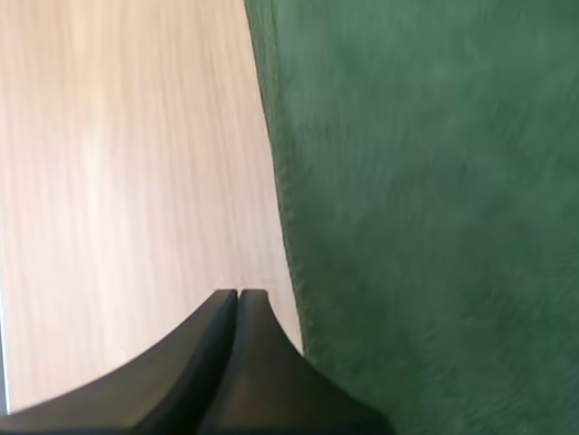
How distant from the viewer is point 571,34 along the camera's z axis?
0.136 meters

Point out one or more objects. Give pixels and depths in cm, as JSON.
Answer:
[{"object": "towel", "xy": [457, 192], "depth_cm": 14.5}]

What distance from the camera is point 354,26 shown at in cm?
15.7

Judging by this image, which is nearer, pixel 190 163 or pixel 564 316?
pixel 564 316

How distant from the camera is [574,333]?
0.137 m

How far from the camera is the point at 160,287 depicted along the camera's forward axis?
0.186m

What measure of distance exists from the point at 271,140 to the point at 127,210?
0.074 meters

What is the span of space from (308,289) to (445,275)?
0.049 metres

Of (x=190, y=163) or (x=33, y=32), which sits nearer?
(x=190, y=163)

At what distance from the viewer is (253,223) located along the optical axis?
173 mm

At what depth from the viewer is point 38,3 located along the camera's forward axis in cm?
20.7

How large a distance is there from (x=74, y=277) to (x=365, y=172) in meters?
0.142

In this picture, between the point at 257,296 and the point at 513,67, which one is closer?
the point at 257,296

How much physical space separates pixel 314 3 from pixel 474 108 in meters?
0.072

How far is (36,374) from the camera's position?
0.681 feet

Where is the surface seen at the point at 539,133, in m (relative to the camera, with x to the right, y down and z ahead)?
(0.081, -0.027, 0.139)

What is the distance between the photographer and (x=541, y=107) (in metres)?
0.138

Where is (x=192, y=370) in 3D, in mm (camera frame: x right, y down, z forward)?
(-17, 27, 76)
